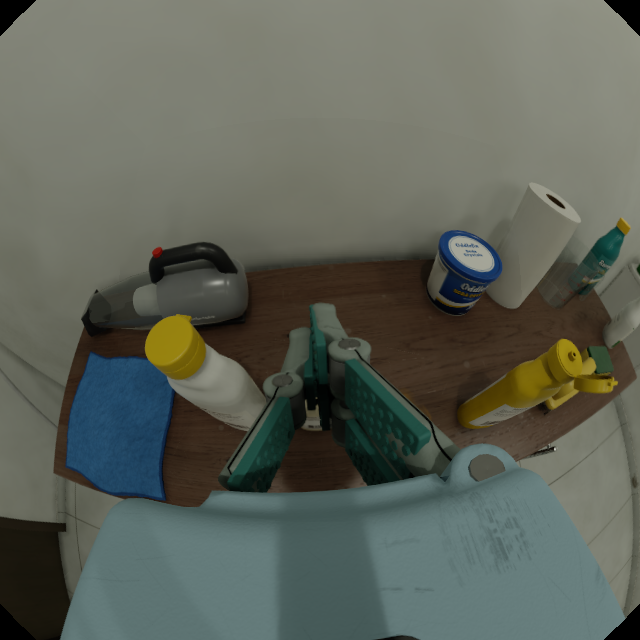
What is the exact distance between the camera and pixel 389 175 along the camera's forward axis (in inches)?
13.94

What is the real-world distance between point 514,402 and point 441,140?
37.4 centimetres

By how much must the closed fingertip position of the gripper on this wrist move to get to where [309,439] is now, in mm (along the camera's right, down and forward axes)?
(-11, 139, 183)

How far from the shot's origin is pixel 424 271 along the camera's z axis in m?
0.48

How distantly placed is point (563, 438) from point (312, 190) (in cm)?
175.9

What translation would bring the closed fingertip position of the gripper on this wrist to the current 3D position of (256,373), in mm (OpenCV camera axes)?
(-91, 61, 236)

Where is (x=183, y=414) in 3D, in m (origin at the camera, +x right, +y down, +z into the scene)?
(-0.202, 0.140, 0.327)

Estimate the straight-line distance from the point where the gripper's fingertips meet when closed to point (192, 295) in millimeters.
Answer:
275

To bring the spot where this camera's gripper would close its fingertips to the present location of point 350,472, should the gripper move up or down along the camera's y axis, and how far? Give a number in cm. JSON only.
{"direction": "down", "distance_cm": 17.6}

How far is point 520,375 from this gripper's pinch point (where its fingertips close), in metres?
0.22

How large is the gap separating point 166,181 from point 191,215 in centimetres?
7.7

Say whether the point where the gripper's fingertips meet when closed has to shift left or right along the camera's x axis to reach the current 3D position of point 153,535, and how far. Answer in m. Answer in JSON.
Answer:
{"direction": "left", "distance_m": 0.022}

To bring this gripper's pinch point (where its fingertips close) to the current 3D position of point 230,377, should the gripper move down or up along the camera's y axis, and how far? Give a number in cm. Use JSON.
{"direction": "down", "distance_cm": 2.8}

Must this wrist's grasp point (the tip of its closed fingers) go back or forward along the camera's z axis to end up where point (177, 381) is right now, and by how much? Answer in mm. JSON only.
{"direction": "forward", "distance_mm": 40}

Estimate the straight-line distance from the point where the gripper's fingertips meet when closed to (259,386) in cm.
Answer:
25.2

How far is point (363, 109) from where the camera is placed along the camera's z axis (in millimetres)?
263

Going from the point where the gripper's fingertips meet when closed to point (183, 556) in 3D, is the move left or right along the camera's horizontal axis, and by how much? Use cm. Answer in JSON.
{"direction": "left", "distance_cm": 1.6}

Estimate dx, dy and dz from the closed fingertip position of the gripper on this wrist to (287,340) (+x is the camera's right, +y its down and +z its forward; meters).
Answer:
(-0.048, 0.014, 0.267)

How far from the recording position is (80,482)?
0.780 feet

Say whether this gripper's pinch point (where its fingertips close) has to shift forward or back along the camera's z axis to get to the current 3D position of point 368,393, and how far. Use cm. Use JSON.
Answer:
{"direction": "back", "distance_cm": 6.2}
